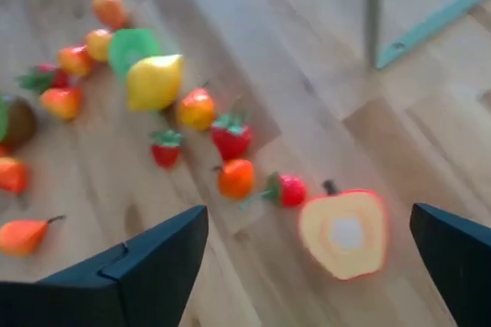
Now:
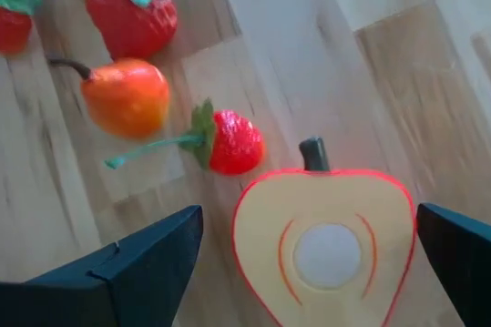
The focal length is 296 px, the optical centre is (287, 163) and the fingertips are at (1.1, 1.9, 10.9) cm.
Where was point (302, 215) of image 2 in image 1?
[329, 216]
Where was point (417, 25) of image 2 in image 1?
[374, 110]
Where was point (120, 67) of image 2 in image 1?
[232, 164]
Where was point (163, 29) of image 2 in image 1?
[246, 141]
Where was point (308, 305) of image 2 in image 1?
[341, 260]
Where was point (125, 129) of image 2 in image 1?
[236, 194]
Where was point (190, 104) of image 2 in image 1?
[264, 175]
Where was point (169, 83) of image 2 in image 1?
[253, 167]
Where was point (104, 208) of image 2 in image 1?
[227, 238]
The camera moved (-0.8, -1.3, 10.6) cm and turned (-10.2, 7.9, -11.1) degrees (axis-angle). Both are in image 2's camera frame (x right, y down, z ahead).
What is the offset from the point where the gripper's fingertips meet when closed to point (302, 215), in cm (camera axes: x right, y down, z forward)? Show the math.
Match in image 1: (329, 216)
Lens distortion: small
With the camera's turn undone = (329, 216) rotated by (10.2, -7.9, 11.1) degrees = (282, 166)
Disparity in y = 166 - 215 = -49 px
Pixels from centre = 166 - 163 = 3 px
Depth = (focal length * move down - pixels from centre * move ahead) / disparity = (296 * (-1.3) - 3 * 10.6) / (-49) = (-384.8 - 31.8) / (-49) = -416.6 / (-49) = 8.5 cm
Right of the camera = (x - centre x) * depth / focal length = (302 - 287) * 8.5 / 296 = 0.4 cm
Down from the camera = (y - centre y) * depth / focal length = (215 - 163) * 8.5 / 296 = 1.5 cm
Offset = (right, down, depth) - fingertips = (0.4, 1.5, 8.5) - (1.1, 1.9, 10.9) = (-0.7, -0.4, -2.4) cm
Would the fingertips close on that exact spot? maybe
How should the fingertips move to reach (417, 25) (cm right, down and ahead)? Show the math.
Match in image 1: (374, 110)
Lens distortion: small
With the camera's turn undone = (374, 110) rotated by (10.2, -7.9, 11.1) degrees = (348, 71)
Disparity in x = 348 - 417 = -69 px
Pixels from centre = 348 - 287 = 61 px
Depth = (focal length * move right - pixels from centre * move ahead) / disparity = (296 * (-0.8) - 61 * 10.6) / (-69) = (-236.8 - 646.6) / (-69) = -883.4 / (-69) = 12.8 cm
Right of the camera ≈ 5.7 cm
Down from the camera ≈ -6.1 cm
Offset = (right, down, depth) - fingertips = (5.7, -6.1, 12.8) - (1.1, 1.9, 10.9) = (4.6, -8.0, 1.9) cm
Would the fingertips close on that exact spot? no
